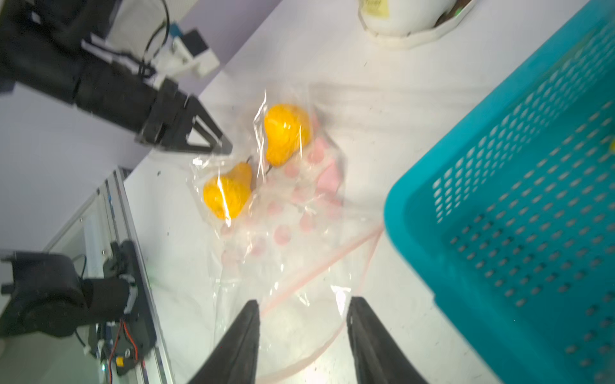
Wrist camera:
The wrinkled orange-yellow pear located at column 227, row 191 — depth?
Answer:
30.2cm
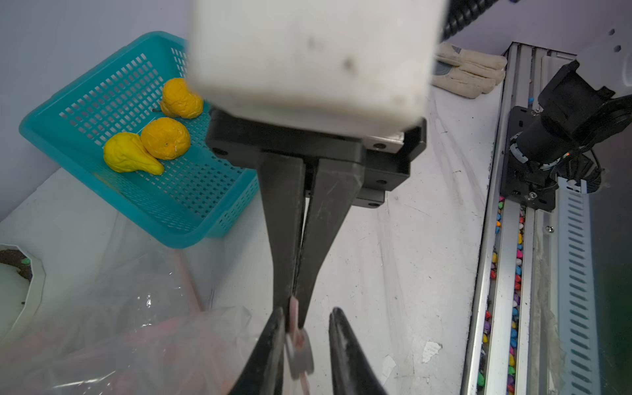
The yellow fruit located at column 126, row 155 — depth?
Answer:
35.6cm
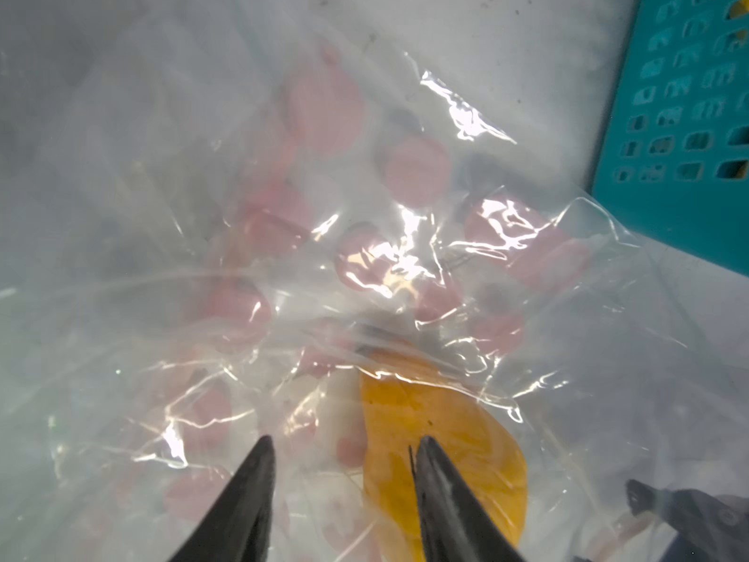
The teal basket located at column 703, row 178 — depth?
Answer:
12.0cm
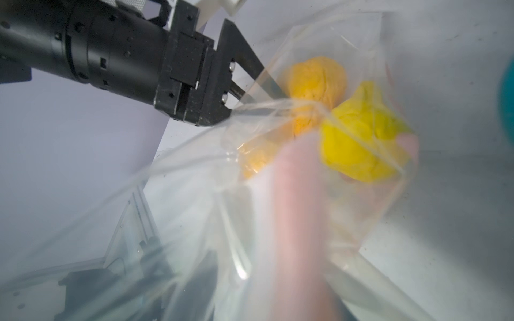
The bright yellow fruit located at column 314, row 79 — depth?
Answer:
15.8cm
